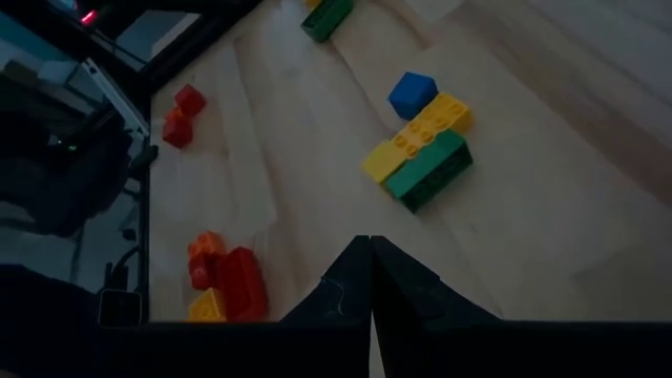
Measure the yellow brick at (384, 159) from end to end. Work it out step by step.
True span ≈ 3.1 cm
Endpoints: (369, 175), (397, 148)
Apparent span = √((397 − 369)² + (175 − 148)²) = 39 px
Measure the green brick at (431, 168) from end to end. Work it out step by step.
True span ≈ 6.4 cm
Endpoints: (398, 199), (464, 139)
Apparent span = √((464 − 398)² + (199 − 139)²) = 89 px
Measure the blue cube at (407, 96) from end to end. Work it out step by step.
True span ≈ 3.8 cm
Endpoints: (395, 110), (427, 77)
Apparent span = √((427 − 395)² + (110 − 77)²) = 46 px
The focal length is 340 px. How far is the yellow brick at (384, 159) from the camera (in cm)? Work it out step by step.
Distance from the camera = focal length × true span ÷ apparent span = 340 × 3.1 ÷ 39 = 27.0 cm
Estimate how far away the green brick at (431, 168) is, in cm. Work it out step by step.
Distance from the camera = focal length × true span ÷ apparent span = 340 × 6.4 ÷ 89 = 24.4 cm
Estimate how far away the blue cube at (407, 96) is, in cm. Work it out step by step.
Distance from the camera = focal length × true span ÷ apparent span = 340 × 3.8 ÷ 46 = 28.1 cm
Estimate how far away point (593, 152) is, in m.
0.23
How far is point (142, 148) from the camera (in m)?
0.55
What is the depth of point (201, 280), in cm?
32.0
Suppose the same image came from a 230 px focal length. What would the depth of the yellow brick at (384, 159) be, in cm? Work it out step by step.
Distance from the camera = focal length × true span ÷ apparent span = 230 × 3.1 ÷ 39 = 18.3 cm
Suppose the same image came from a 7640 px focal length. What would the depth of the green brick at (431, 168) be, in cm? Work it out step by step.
Distance from the camera = focal length × true span ÷ apparent span = 7640 × 6.4 ÷ 89 = 549.4 cm
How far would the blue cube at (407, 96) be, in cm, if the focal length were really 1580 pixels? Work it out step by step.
Distance from the camera = focal length × true span ÷ apparent span = 1580 × 3.8 ÷ 46 = 130.5 cm
